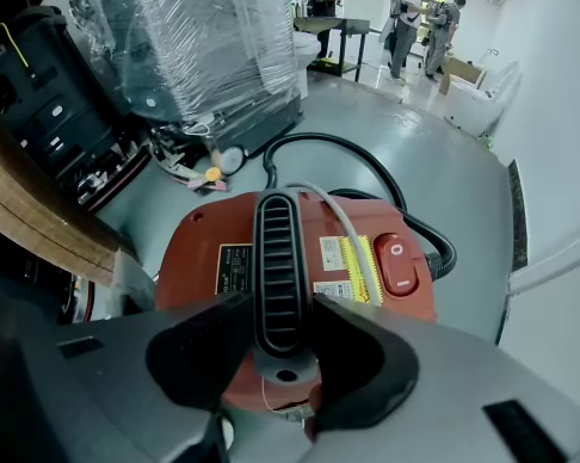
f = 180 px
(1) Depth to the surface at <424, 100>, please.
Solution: Depth: 158.4 cm.
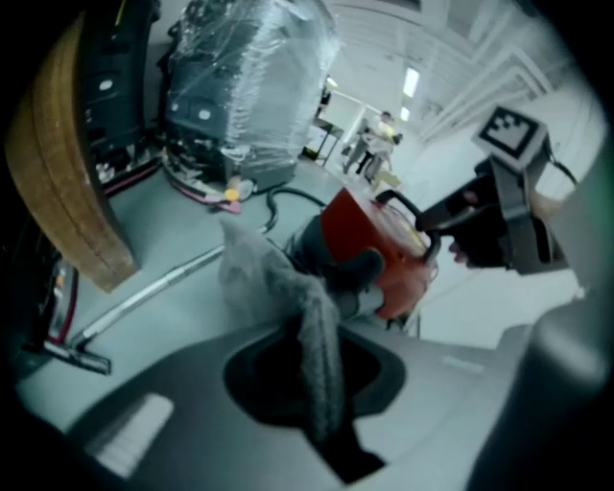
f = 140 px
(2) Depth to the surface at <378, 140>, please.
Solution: Depth: 245.0 cm.
